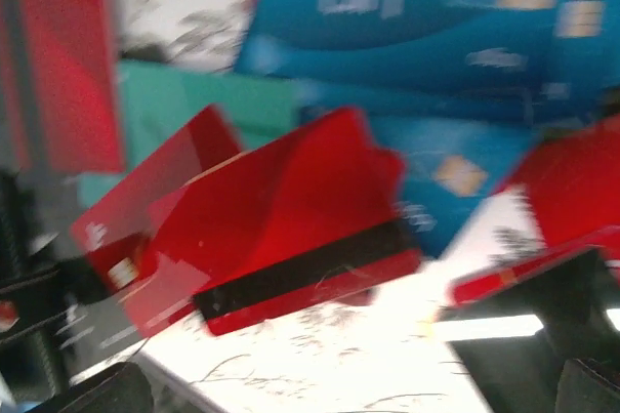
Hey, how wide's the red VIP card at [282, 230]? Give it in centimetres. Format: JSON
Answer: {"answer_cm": 5.3}
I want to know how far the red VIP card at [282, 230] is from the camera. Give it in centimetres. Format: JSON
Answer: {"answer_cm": 14.3}
